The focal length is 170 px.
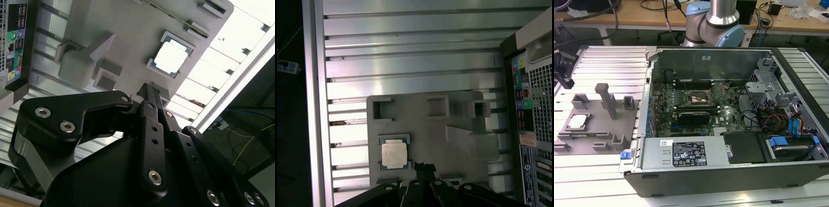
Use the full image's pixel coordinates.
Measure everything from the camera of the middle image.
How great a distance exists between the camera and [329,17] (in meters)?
0.32

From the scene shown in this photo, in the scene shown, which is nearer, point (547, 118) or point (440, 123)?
point (547, 118)

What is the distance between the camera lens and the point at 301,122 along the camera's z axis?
3.557 feet

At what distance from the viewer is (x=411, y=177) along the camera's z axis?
0.997 feet

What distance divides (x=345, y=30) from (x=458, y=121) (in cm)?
27.1

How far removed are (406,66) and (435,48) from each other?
66mm

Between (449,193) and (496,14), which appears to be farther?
(496,14)

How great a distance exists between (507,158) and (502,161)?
0.44 inches

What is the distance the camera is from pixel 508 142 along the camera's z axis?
32.4 centimetres

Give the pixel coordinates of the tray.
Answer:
[436,138]

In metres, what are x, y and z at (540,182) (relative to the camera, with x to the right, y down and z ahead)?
(0.218, 0.133, 0.290)

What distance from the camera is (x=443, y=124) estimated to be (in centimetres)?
31.3

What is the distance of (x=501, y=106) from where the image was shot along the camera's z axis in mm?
327

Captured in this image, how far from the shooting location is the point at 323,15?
0.31 metres

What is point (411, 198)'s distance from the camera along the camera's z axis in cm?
9.1

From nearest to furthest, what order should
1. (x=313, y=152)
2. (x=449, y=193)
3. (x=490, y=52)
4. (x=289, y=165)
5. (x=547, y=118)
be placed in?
(x=449, y=193)
(x=547, y=118)
(x=313, y=152)
(x=490, y=52)
(x=289, y=165)

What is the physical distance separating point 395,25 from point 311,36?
15.7cm

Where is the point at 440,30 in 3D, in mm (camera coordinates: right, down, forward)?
(50, -145, 327)
